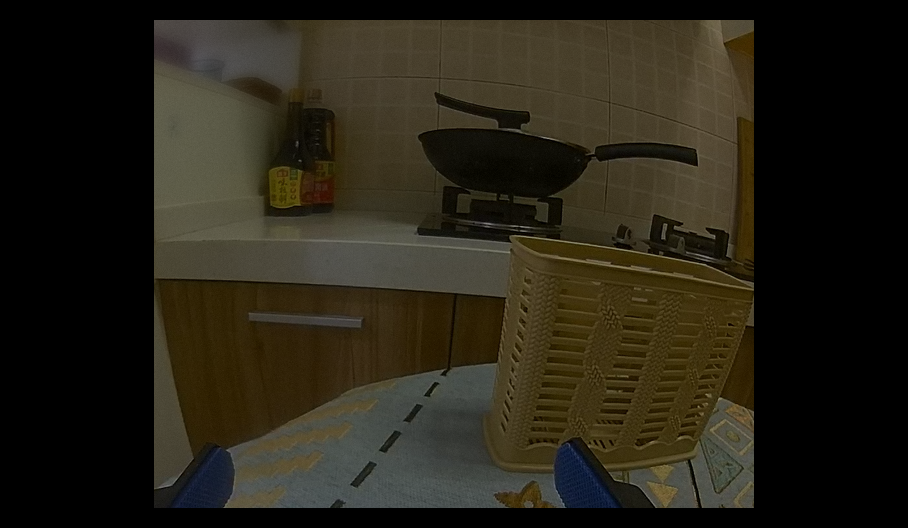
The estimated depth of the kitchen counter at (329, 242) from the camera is 0.427 metres.
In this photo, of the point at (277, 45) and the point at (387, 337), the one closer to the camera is the point at (387, 337).
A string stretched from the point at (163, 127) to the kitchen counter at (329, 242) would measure 0.312 metres.
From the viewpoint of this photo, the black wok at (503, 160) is 0.628 metres away.
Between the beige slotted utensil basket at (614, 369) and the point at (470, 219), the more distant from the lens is the point at (470, 219).
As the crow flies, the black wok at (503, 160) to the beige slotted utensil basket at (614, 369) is 0.458 metres.
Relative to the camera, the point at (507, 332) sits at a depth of 0.267 metres.
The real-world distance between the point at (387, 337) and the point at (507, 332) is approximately 0.227 metres.
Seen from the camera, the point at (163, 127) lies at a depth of 0.428 metres.
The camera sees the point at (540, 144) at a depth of 0.601 metres.
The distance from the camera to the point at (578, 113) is 0.986 metres.
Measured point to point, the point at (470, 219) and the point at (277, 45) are 0.736 metres apart.
